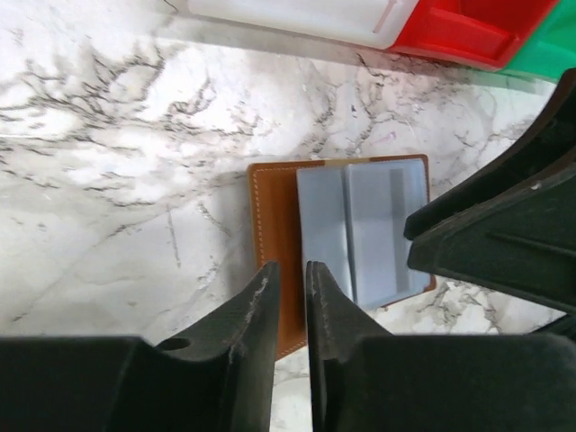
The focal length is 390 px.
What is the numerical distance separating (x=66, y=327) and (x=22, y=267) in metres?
0.03

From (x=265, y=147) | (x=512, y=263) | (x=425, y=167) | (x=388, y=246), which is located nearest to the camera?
(x=512, y=263)

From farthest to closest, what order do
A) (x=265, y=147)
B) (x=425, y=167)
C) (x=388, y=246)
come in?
(x=425, y=167) → (x=388, y=246) → (x=265, y=147)

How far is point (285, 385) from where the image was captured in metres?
0.23

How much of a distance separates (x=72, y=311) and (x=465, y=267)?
17.5 cm

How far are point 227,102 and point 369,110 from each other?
10.2cm

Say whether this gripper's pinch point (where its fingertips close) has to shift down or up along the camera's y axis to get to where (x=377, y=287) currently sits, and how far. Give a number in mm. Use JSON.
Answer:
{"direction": "down", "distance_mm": 27}

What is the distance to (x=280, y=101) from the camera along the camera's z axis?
22.6 cm

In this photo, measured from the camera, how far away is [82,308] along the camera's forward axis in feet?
0.58

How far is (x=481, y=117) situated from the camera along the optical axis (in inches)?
12.88

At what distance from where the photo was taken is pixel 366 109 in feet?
0.85

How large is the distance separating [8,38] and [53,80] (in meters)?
0.02

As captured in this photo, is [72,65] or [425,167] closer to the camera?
[72,65]

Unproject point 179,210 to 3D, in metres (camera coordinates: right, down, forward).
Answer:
(-0.054, -0.003, 0.199)

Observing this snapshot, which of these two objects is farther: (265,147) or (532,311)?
(532,311)

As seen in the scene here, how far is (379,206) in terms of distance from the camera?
0.25 meters

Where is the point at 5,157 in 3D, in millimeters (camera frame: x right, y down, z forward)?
(-113, -23, 163)

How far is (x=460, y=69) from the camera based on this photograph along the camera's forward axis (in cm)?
31.1

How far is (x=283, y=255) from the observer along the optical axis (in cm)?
21.4

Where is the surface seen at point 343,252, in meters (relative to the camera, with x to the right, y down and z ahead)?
(0.035, 0.023, 0.240)

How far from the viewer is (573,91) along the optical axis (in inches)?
6.95

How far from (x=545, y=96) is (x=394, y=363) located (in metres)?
0.46

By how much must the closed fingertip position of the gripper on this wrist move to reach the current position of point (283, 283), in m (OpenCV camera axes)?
(-0.005, 0.017, 0.065)

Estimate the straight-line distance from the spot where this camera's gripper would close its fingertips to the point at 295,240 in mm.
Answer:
69

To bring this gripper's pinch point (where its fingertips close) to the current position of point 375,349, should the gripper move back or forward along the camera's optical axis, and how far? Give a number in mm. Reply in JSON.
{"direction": "back", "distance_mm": 116}

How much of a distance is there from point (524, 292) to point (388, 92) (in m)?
0.17

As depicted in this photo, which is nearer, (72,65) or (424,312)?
(72,65)
